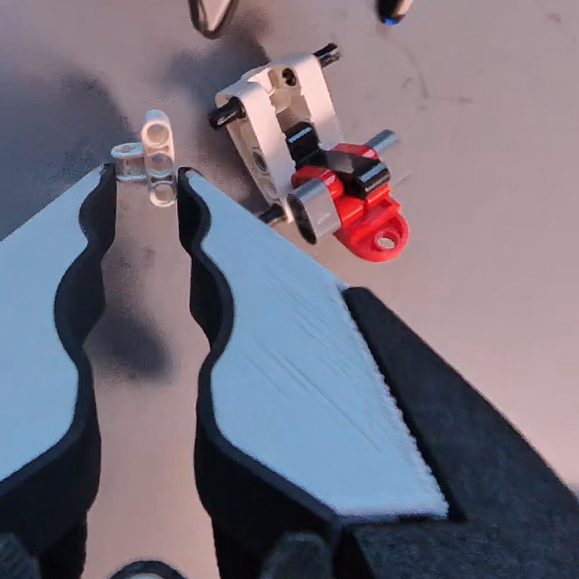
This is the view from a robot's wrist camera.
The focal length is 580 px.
> what depth is pixel (463, 166) at
1: 0.195 metres
2: 0.354 metres
1: 0.195 metres
> i need the depth for pixel (228, 391)
1: 0.112 metres
2: 0.080 metres
2: 0.080 metres
> Determine the distance from pixel (543, 503) to pixel (228, 391).
1: 0.024 metres
2: 0.037 metres
2: 0.037 metres
